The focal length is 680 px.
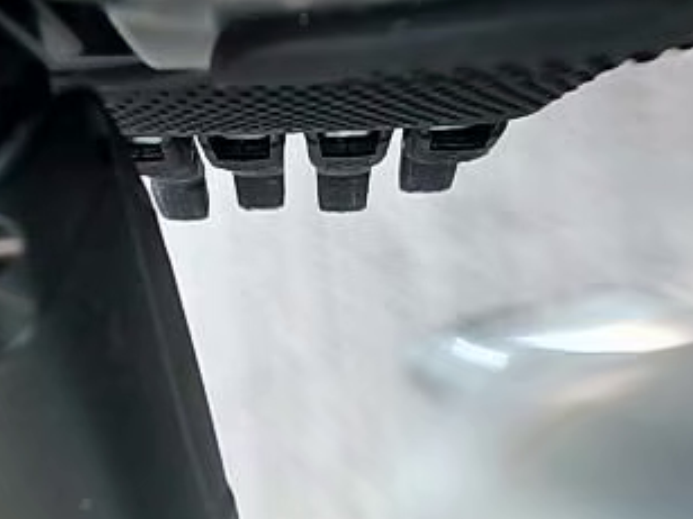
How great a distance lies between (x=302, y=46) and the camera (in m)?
0.062

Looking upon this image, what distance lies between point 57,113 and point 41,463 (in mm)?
30

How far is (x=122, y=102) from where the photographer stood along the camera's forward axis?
0.076m

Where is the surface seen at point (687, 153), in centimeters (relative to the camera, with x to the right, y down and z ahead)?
(25.9, -7.9, 55.2)

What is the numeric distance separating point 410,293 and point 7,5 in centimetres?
48.4

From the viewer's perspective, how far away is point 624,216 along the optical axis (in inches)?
21.37

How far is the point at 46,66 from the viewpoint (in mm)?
61

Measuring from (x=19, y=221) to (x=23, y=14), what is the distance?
17mm

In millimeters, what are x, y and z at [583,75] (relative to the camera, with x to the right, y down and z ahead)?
(24, -19, 73)

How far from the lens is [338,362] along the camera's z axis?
521mm

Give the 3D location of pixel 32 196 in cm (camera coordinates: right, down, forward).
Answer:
(-2.4, -0.5, 5.1)

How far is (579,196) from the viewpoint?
543mm

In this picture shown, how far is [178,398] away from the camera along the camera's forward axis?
0.068 metres

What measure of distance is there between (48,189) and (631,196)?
54.9 cm

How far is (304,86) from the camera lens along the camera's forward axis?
0.075m

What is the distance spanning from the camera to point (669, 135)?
0.553 m
